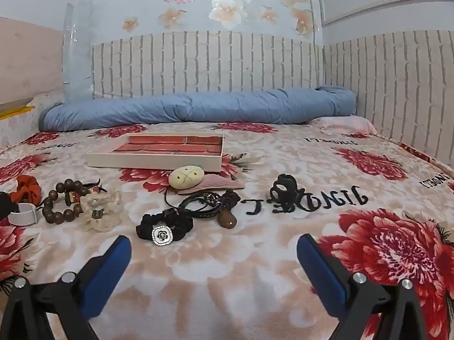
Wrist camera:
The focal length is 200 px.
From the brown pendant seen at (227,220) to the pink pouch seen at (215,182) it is 10 cm.
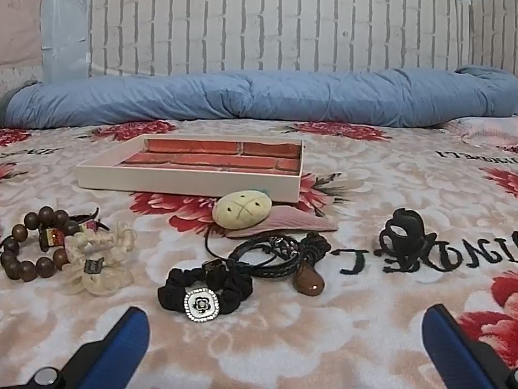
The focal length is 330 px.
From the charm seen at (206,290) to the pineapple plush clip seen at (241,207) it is 12 cm.
